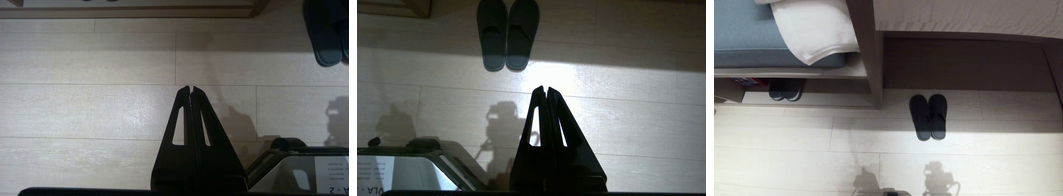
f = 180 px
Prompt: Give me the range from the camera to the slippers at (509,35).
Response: ~618 mm

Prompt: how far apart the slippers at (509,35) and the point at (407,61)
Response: ~375 mm

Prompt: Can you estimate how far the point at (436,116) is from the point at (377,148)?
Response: ~230 mm

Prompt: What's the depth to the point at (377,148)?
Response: ~381 mm

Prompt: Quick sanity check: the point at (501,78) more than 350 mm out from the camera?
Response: yes

